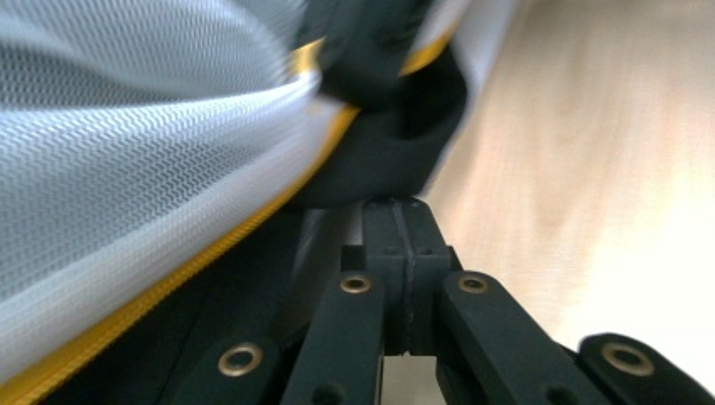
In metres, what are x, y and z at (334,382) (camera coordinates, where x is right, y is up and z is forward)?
(-0.003, -0.025, 0.051)

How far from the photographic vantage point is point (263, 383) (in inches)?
2.06

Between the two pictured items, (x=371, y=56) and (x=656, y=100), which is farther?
(x=656, y=100)

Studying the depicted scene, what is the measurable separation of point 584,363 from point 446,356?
2.6cm

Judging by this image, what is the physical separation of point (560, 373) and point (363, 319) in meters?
0.030

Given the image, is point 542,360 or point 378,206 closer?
point 542,360

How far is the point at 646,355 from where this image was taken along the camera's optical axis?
56 mm

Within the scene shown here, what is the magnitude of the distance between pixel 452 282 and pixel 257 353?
0.127ft

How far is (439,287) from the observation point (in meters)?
0.079

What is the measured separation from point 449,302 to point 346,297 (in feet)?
0.063

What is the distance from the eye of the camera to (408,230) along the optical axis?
0.090 meters

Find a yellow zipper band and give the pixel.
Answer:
(166, 284)

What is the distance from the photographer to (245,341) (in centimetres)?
6.1

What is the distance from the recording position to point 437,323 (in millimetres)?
80

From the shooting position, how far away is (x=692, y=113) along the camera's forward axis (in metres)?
0.164

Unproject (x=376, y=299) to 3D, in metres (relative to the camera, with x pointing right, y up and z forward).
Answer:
(0.004, -0.018, 0.068)

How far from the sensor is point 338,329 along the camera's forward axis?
0.061 meters
